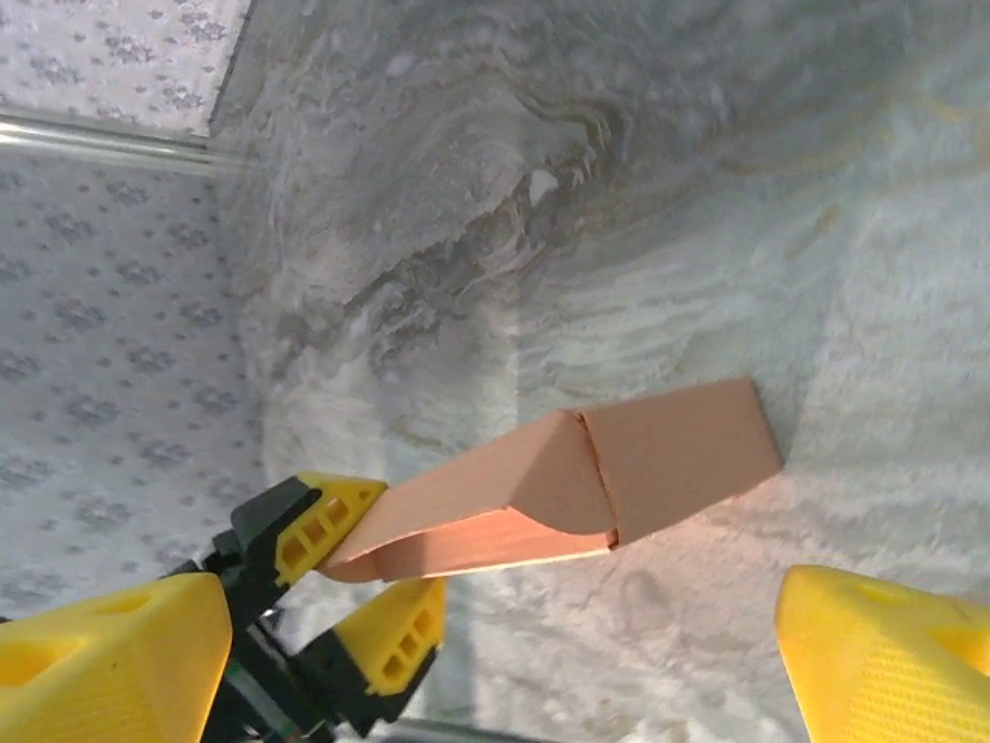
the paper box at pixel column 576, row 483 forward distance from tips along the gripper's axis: 6.8 cm.
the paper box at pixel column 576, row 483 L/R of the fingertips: Right.
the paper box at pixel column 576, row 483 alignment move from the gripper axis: 2.1 cm right / 2.7 cm down.
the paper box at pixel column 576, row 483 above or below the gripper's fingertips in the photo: Above.
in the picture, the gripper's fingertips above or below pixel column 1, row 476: Below.
